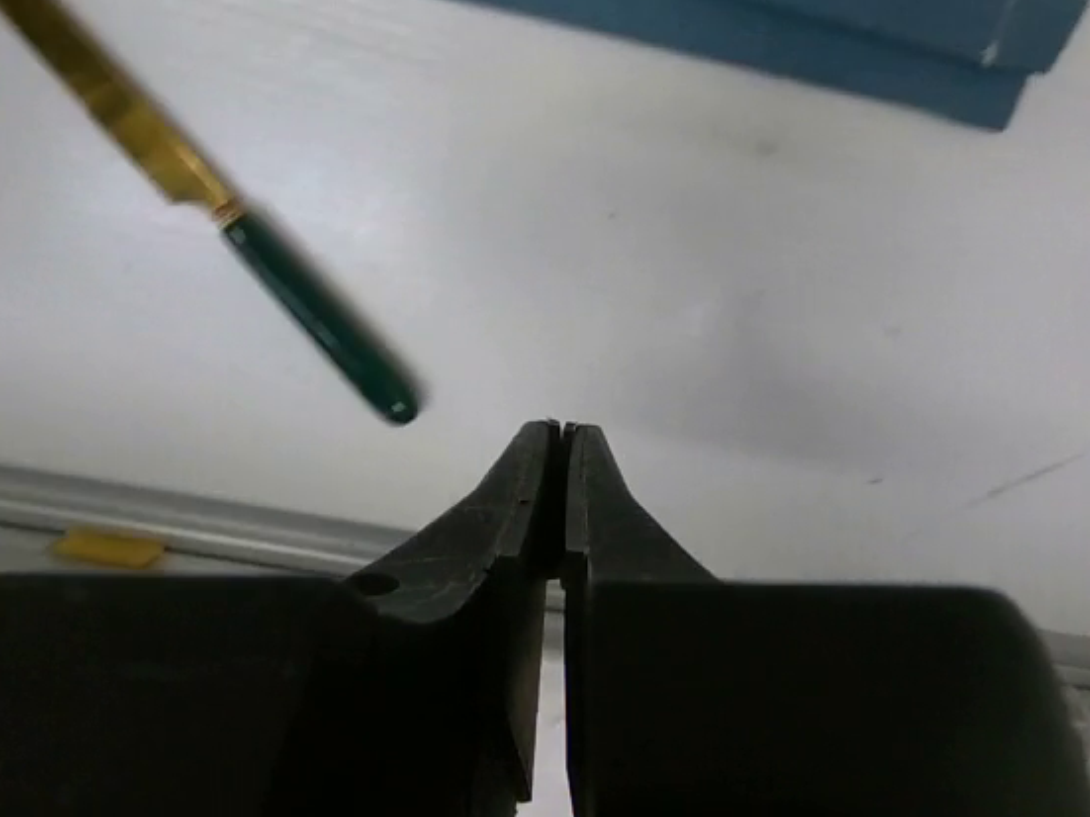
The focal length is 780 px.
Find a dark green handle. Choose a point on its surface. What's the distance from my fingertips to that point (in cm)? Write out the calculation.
Where the fingertips would meet: pixel (562, 442), depth ≈ 14.9 cm
Dark green handle: pixel (283, 270), depth ≈ 23.1 cm
Ahead = object depth − fingertip depth = 23.1 − 14.9 = 8.2 cm
Right of the fingertips ≈ -8.7 cm
Down from the fingertips ≈ -4.1 cm
Total distance = √(ahead² + right² + down²) = √(8.2² + (-8.7)² + (-4.1)²) = 12.6 cm
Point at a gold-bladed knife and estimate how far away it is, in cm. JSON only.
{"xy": [111, 95], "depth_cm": 20.7}
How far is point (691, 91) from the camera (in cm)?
21.3
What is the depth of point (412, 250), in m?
0.23
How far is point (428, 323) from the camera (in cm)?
24.5
